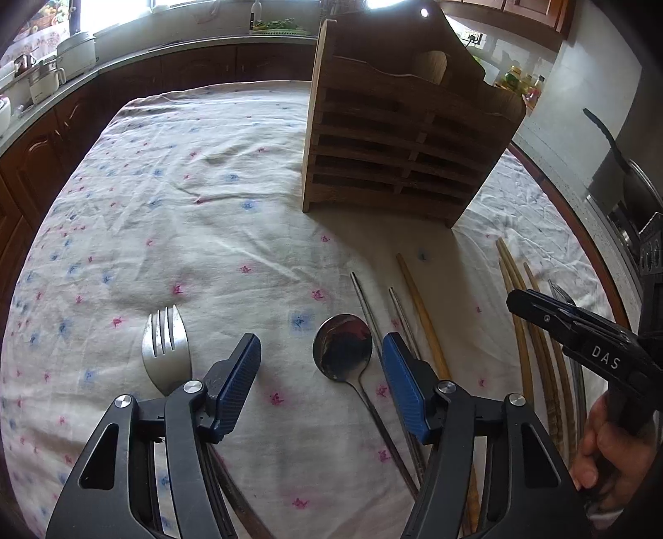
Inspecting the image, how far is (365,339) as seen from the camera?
0.132 m

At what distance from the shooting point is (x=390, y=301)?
0.517 feet

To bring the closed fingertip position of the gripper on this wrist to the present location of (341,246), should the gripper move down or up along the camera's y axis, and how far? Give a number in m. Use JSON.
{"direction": "up", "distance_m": 0.052}

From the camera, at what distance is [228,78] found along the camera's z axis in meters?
0.841

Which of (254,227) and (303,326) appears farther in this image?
(254,227)

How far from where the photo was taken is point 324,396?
0.393 ft

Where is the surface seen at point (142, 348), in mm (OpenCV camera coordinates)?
(-93, 40, 107)

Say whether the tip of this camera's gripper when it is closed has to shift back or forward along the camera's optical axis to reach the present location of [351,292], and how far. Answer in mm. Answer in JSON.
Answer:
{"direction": "forward", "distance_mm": 26}

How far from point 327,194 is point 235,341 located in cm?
11.8

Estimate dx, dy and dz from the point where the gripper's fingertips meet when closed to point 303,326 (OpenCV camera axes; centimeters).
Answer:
(-0.9, -0.5, 0.9)

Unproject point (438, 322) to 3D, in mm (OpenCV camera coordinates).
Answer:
(79, 33, 154)

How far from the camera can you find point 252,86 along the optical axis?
0.339 meters

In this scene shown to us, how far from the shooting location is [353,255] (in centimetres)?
17.3

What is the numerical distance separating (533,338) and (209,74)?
1305 millimetres

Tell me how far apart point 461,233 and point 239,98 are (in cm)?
35.6

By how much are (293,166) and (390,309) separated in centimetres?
15.3

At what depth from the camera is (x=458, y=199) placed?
7.33 inches

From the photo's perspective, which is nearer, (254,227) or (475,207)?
(254,227)

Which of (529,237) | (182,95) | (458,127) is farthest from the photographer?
(182,95)

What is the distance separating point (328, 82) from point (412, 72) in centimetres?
8.0

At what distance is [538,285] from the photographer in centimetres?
19.6

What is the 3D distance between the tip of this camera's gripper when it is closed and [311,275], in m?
0.043

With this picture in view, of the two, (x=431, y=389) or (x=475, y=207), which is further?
(x=475, y=207)

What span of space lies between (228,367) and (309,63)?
1.217 m

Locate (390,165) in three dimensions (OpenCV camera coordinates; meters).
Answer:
(0.050, -0.073, 0.161)

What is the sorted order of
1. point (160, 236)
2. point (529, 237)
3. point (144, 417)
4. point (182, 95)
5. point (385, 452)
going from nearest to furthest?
point (144, 417) < point (385, 452) < point (160, 236) < point (529, 237) < point (182, 95)

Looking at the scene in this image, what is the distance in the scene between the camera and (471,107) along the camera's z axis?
0.378ft
